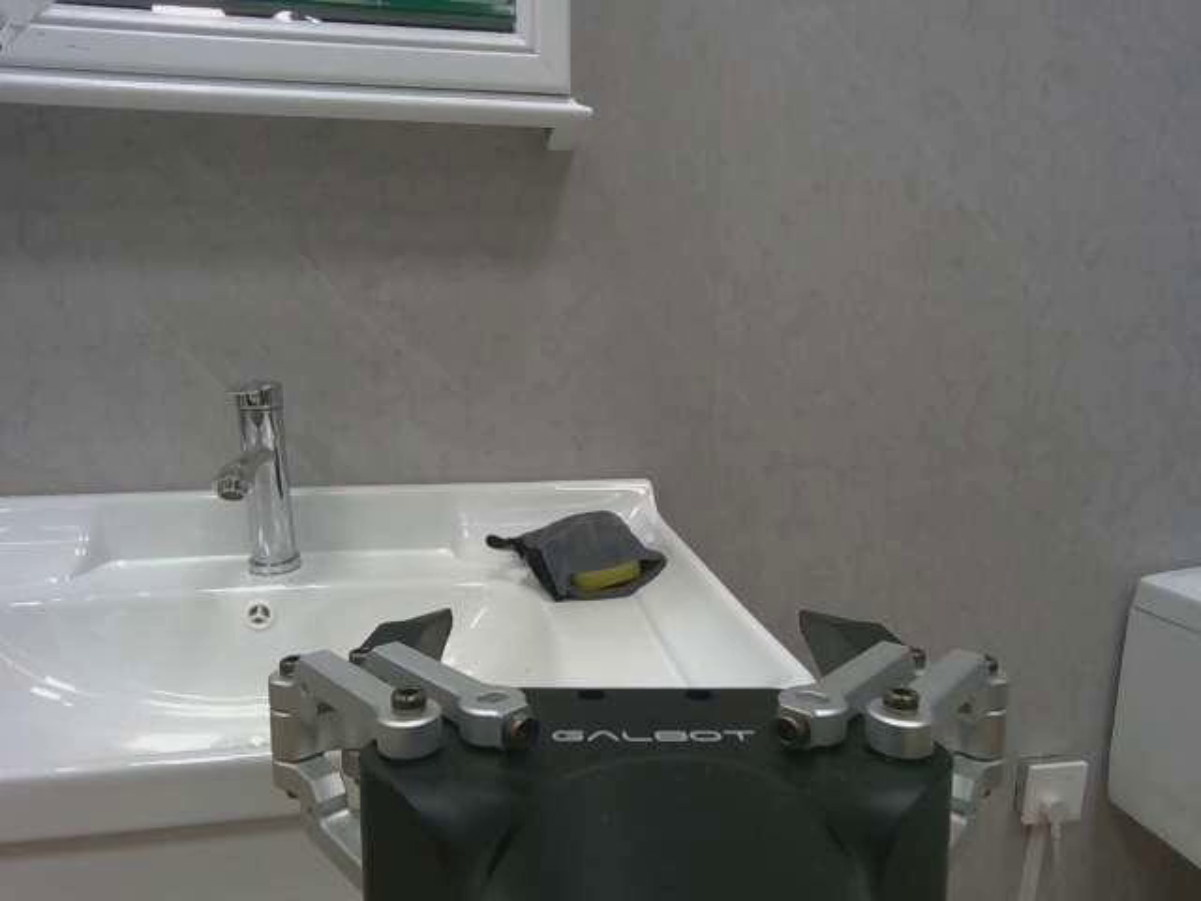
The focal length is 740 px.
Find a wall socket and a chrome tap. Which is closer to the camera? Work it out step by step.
Wall socket: at (1048, 779), depth ≈ 98.2 cm
Chrome tap: at (269, 539), depth ≈ 72.9 cm
Compare the depths: 72.9 < 98.2
Closer: chrome tap
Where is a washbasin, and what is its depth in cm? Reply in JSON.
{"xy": [143, 639], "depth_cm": 67.2}
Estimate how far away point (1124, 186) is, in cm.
89.3
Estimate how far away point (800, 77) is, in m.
0.813
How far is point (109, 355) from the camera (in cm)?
75.1
